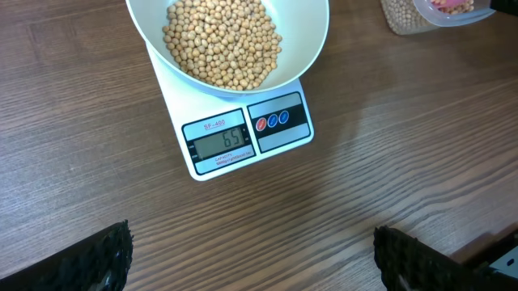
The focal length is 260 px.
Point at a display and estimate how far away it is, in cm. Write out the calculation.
Pixel: (222, 141)
Endpoints: (197, 150), (241, 135)
Size in the image = √((241 − 197)² + (150 − 135)²) = 46 px
True size ≈ 5.0 cm
Depth = focal length × true size ÷ size in the image = 260 × 5.0 ÷ 46 = 28.3 cm
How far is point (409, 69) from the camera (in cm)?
38.8
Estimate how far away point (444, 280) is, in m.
0.065
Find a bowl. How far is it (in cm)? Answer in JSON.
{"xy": [299, 16], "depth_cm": 26.8}
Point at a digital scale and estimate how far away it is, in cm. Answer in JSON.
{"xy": [235, 130], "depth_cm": 28.6}
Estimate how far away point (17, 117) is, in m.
0.246
